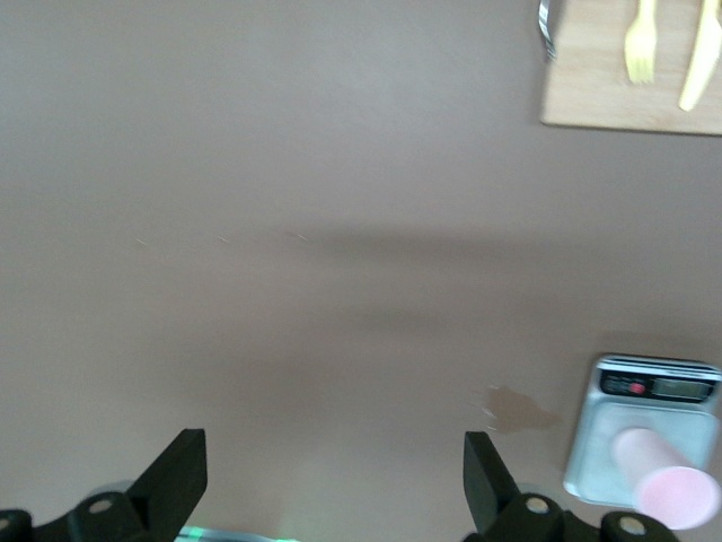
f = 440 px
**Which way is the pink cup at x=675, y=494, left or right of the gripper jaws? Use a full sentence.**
Relative to my fingers, the pink cup at x=675, y=494 is on my right.

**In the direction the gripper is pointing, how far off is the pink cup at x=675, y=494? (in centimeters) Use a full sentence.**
Projected onto the approach axis, the distance from the fingertips to the pink cup at x=675, y=494 comes to 25.4 centimetres.

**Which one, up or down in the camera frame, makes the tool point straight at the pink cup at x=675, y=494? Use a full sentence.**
For pointing at the pink cup at x=675, y=494, the required shift in the wrist image is down.

